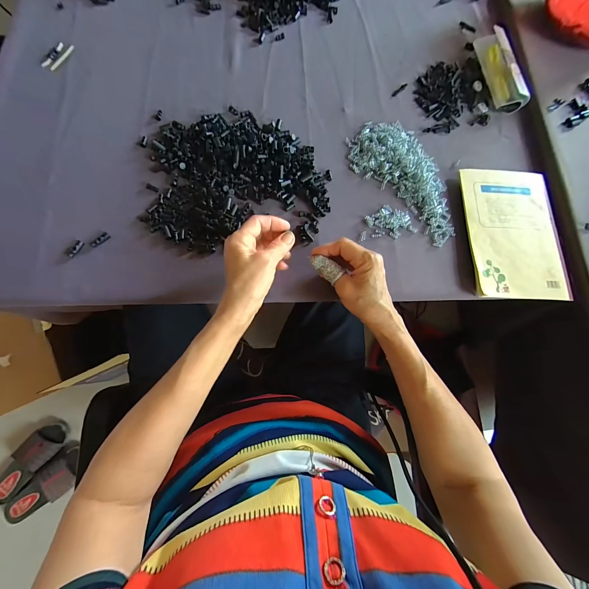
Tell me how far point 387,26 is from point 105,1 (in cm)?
52.8

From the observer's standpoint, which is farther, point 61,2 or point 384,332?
point 61,2

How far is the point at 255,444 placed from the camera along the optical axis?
291mm

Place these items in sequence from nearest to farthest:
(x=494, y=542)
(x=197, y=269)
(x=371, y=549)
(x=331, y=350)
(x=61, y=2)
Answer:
(x=371, y=549), (x=494, y=542), (x=197, y=269), (x=331, y=350), (x=61, y=2)

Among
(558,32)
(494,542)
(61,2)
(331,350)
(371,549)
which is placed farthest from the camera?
(558,32)

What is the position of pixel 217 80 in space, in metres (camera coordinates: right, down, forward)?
(-0.132, -0.365, 0.446)

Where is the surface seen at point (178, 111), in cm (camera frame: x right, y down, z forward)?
(-18.7, -29.4, 42.2)

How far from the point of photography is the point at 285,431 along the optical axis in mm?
305

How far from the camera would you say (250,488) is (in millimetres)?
250

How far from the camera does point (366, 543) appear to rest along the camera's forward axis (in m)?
0.199

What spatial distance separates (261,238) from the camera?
321 mm

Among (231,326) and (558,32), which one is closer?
(231,326)

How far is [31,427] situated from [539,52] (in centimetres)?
154.7

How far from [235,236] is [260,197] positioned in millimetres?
133

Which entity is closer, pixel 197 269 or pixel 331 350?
pixel 197 269

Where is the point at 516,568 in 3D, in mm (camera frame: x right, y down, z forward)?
(180, 222, 213)

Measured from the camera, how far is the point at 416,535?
0.205m

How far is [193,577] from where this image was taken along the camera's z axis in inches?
6.67

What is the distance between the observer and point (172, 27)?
0.474 m

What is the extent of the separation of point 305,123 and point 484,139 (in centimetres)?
31.2

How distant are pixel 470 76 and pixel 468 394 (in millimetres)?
741

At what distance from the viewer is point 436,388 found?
0.302 m

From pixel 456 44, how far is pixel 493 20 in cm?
13.8
